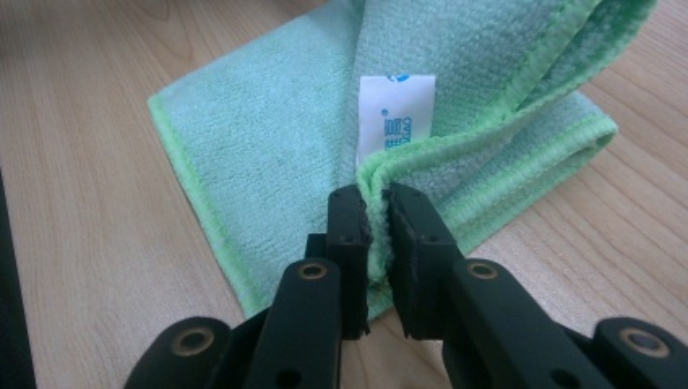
Q1. Depth to the point at (x=85, y=281), please. I need it in millimetres. Just the number.
A1. 129

Q2. The point at (x=494, y=245) is how far from the white label located at (x=396, y=114) in millimetres? Just the number.
A2. 47

Q3. Tell me if the white label located at (x=396, y=114) is beyond 50 mm from the camera.
A3. yes

Q4. What's the camera's distance to the point at (x=450, y=59) in millimetres? Just the number.
A4. 99

Q5. Need depth of the point at (x=568, y=146) from the camera. I need it in millimetres. Just the number.
A5. 94

Q6. How far back from the lens is the point at (x=604, y=346) in millimetres? Just the number.
A6. 53

